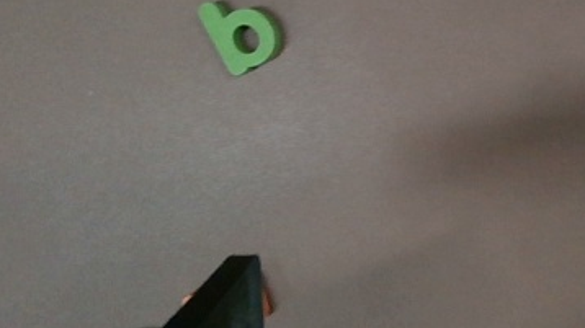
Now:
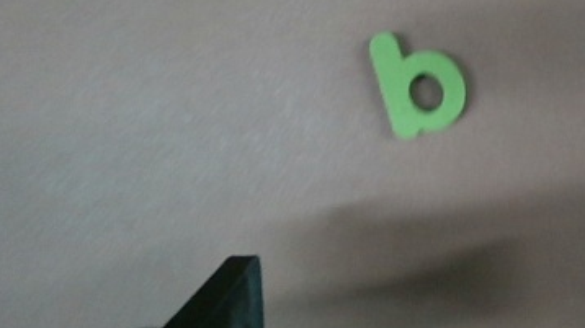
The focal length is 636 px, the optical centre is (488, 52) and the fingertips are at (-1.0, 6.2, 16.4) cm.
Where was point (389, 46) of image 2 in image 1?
[212, 10]
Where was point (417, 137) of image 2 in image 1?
[247, 73]
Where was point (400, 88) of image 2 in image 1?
[227, 39]
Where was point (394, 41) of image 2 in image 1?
[215, 6]
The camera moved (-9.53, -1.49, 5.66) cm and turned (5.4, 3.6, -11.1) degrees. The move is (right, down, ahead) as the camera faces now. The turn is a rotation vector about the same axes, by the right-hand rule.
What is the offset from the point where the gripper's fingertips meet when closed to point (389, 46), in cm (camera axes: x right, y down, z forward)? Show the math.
Same point in image 1: (212, 10)
Lens distortion: small
Without the rotation = (212, 10) rotated by (-5.4, -3.6, 11.1) degrees = (173, 12)
Parallax in x = 173 - 389 = -216 px
Pixels from centre = 173 - 488 = -315 px
Depth = (focal length × move right - pixels from centre × move ahead) / parallax = (636 × (-9.53) - (-315) × 5.66) / (-216) = (-6061.08 - (-1782.9)) / (-216) = -4278.18 / (-216) = 19.8 cm
Right of the camera = (x - centre x) × depth / focal length = (389 - 488) × 19.8 / 636 = -3.1 cm
Down from the camera = (y - centre y) × depth / focal length = (46 - 52) × 19.8 / 636 = -0.2 cm
From the fingertips = (right, down, depth) - fingertips = (-3.1, -0.2, 19.8) - (-1.0, 6.2, 16.4) = (-2.1, -6.4, 3.4) cm
Between the fingers? no
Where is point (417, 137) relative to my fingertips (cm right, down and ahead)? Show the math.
Same point in image 1: (247, 73)
Lens distortion: small
Without the rotation = (247, 73) rotated by (-5.4, -3.6, 11.1) degrees = (194, 82)
Parallax in x = 194 - 417 = -223 px
Pixels from centre = 194 - 488 = -294 px
Depth = (focal length × move right - pixels from centre × move ahead) / parallax = (636 × (-9.53) - (-294) × 5.66) / (-223) = (-6061.08 - (-1664.04)) / (-223) = -4397.04 / (-223) = 19.7 cm
Right of the camera = (x - centre x) × depth / focal length = (417 - 488) × 19.7 / 636 = -2.2 cm
Down from the camera = (y - centre y) × depth / focal length = (137 - 52) × 19.7 / 636 = 2.6 cm
From the fingertips = (right, down, depth) - fingertips = (-2.2, 2.6, 19.7) - (-1.0, 6.2, 16.4) = (-1.2, -3.6, 3.3) cm
Between the fingers? no
